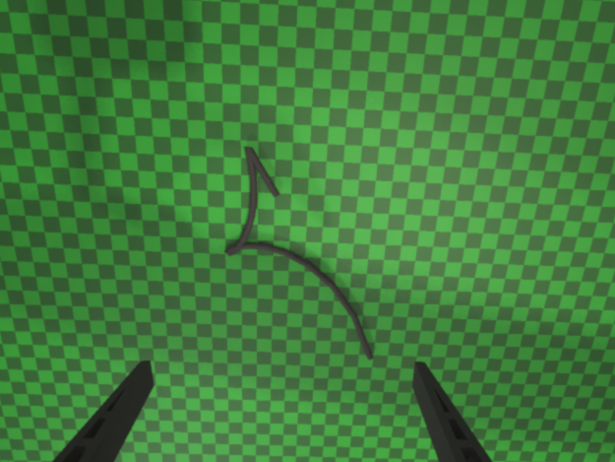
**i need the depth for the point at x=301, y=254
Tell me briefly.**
Around 25.2 centimetres.

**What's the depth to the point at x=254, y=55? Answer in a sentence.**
The point at x=254, y=55 sits about 21.7 centimetres away.

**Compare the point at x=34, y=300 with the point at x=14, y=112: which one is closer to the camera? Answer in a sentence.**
The nearer one is the point at x=14, y=112.

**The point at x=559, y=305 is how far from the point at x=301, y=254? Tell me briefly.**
Around 18.0 centimetres, point to point.

